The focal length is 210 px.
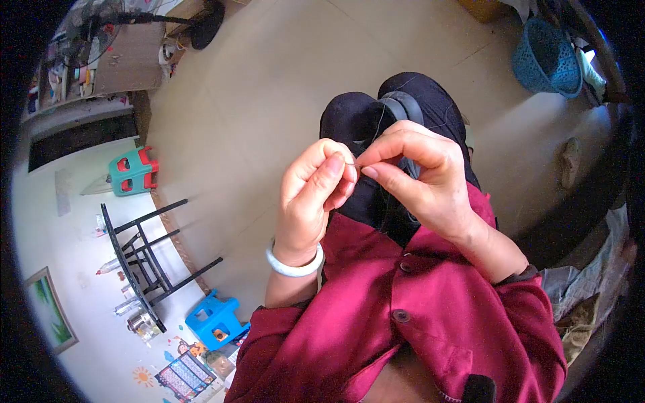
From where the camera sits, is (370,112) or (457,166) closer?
(457,166)

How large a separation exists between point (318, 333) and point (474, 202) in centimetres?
28.4

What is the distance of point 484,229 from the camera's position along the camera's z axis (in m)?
0.16

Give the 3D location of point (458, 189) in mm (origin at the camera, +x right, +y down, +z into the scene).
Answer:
(102, -1, 138)

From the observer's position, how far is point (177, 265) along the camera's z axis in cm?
161.8

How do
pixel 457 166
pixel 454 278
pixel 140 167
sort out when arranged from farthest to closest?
pixel 140 167 > pixel 454 278 > pixel 457 166

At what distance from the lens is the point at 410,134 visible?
5.50 inches

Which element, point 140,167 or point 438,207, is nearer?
point 438,207

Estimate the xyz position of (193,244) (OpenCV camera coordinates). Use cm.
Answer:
(-123.2, 49.0, 157.0)

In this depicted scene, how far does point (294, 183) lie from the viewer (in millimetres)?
177

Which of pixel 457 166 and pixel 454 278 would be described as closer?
pixel 457 166

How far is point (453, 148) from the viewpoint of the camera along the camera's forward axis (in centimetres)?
13.2

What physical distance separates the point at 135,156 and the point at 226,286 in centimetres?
148.4

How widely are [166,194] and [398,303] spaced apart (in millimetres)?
2103

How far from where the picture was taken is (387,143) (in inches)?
5.78

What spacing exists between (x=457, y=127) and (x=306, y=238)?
0.955 feet

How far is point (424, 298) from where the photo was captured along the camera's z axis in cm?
18.7

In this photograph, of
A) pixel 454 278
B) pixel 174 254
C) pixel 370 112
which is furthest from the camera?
pixel 174 254

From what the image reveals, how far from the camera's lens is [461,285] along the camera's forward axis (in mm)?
182

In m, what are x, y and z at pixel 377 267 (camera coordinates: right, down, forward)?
(0.071, 0.106, 0.272)

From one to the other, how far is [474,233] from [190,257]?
2.17 meters

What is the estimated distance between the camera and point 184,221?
1518mm

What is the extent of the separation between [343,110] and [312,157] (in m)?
0.15
